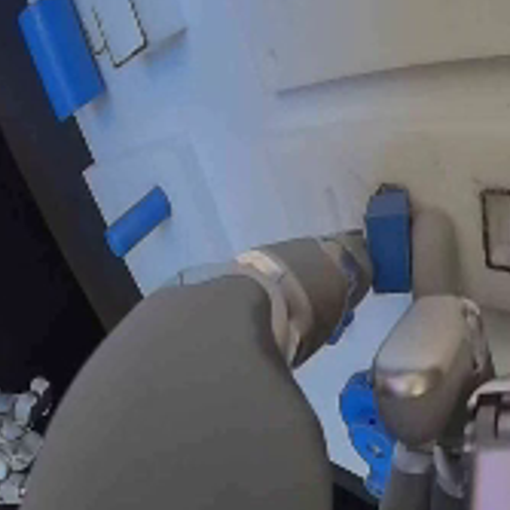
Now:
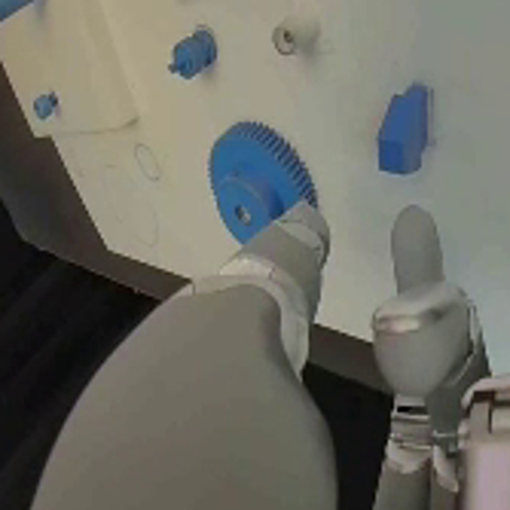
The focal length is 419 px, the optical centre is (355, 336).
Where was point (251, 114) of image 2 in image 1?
[385, 368]
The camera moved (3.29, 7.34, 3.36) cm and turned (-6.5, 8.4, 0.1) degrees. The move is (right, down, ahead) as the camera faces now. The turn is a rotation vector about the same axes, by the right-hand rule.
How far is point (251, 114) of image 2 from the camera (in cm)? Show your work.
Match in image 1: (385, 368)
Lens distortion: too large to triangulate
Estimated depth ≈ 18.6 cm
